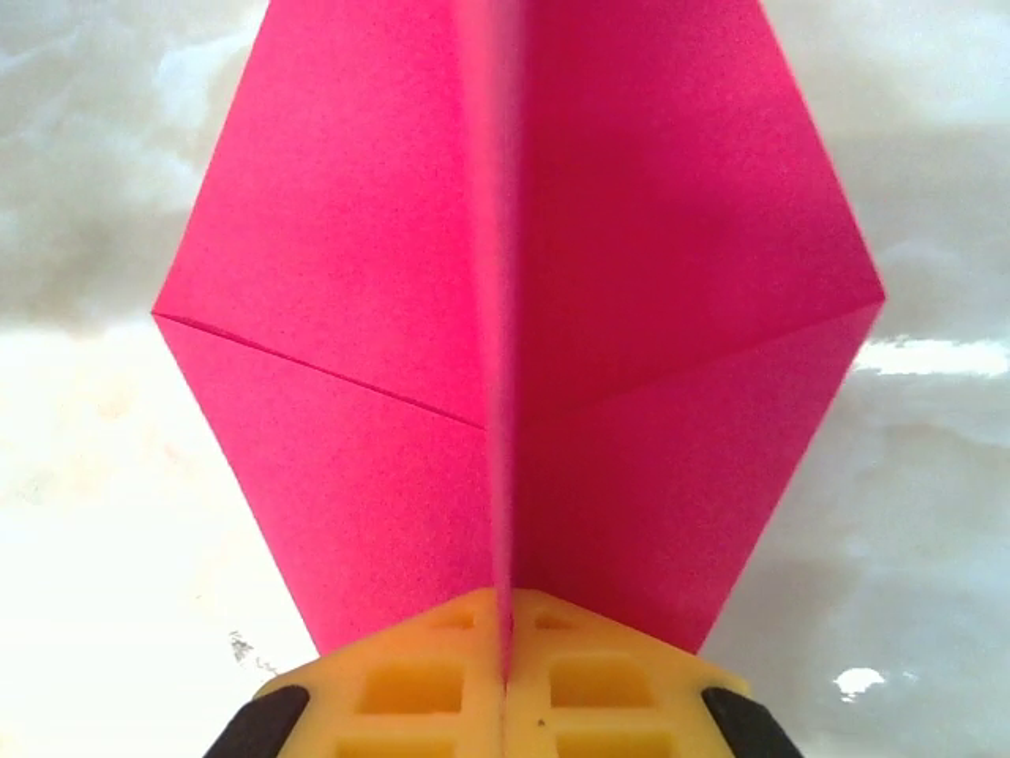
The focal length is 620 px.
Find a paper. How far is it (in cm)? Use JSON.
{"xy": [516, 307], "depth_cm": 9.8}
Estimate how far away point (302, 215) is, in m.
0.101
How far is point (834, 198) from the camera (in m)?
0.089
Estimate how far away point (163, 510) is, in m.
0.119
